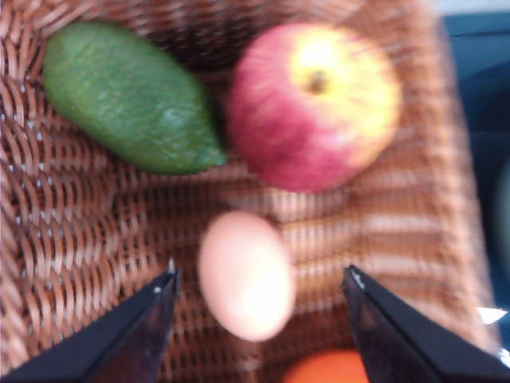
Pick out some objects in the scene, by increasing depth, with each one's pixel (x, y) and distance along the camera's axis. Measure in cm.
1. red yellow apple: [311, 106]; 12.8 cm
2. green avocado: [128, 94]; 13.9 cm
3. brown egg: [245, 270]; 15.7 cm
4. brown wicker basket: [83, 230]; 16.9 cm

